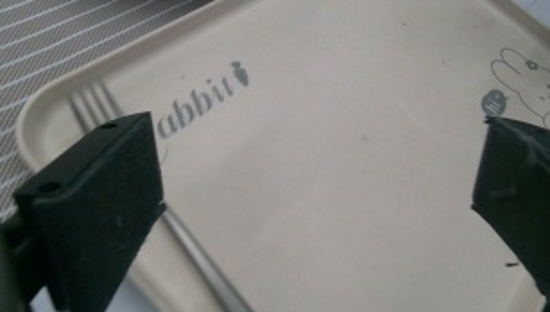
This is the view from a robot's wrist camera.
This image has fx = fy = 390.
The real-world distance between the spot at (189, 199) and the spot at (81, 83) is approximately 9 cm.
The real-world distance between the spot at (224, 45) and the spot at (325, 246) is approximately 14 cm.
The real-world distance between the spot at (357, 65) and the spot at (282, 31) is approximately 6 cm.
